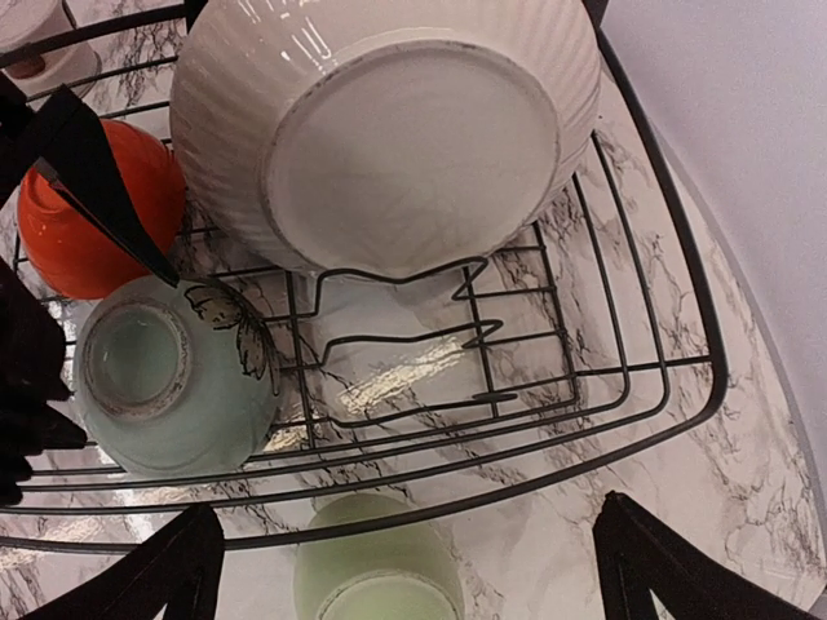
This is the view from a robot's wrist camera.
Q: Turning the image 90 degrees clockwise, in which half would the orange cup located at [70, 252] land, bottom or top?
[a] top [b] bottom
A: [a]
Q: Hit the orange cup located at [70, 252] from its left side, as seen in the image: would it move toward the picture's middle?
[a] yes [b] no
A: [a]
